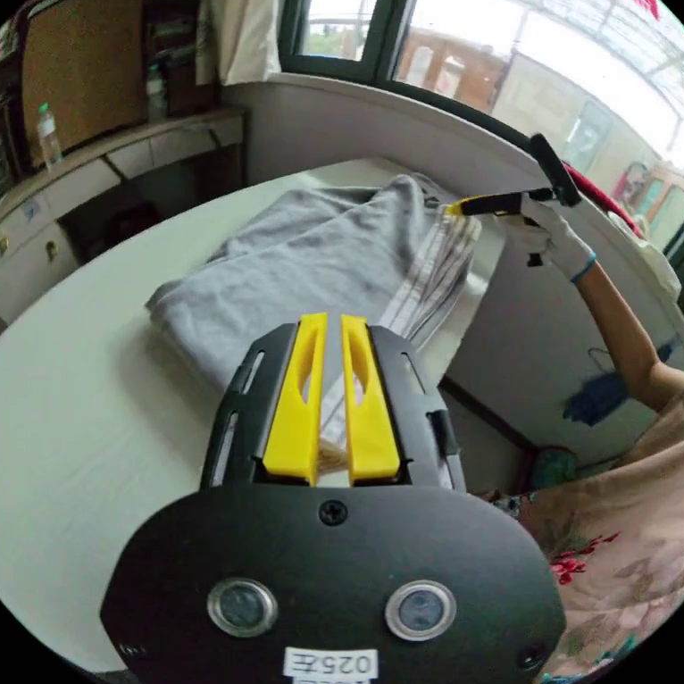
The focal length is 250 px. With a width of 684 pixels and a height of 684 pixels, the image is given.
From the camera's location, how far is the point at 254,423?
0.238ft

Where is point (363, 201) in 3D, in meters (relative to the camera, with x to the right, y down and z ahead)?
(0.041, -0.260, 0.417)

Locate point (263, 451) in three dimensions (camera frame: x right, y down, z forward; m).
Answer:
(-0.022, 0.032, 0.067)

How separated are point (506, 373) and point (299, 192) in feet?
3.47

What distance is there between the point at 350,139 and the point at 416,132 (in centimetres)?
23.2

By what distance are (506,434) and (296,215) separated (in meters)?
1.48

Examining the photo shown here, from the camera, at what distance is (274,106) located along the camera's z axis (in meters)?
0.68

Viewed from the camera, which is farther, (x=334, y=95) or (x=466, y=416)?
(x=466, y=416)

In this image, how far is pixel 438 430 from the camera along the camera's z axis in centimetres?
7.3

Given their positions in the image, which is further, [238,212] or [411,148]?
[411,148]

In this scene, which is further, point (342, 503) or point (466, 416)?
point (466, 416)

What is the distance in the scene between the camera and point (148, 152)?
1.883 ft

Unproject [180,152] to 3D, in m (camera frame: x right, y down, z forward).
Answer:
(-0.646, -0.732, 0.678)

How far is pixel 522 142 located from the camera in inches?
20.45

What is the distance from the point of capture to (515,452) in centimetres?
115.9

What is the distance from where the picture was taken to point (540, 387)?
2.870ft

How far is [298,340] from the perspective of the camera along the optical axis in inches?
4.11

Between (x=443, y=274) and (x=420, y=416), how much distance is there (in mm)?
312

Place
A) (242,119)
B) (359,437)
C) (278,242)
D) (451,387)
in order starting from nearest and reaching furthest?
(359,437) < (278,242) < (242,119) < (451,387)

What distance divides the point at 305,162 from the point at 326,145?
5.04 inches

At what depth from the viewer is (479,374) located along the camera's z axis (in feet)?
3.46

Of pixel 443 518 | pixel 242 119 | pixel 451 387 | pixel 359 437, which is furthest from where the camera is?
pixel 451 387

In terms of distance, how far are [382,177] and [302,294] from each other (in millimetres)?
467
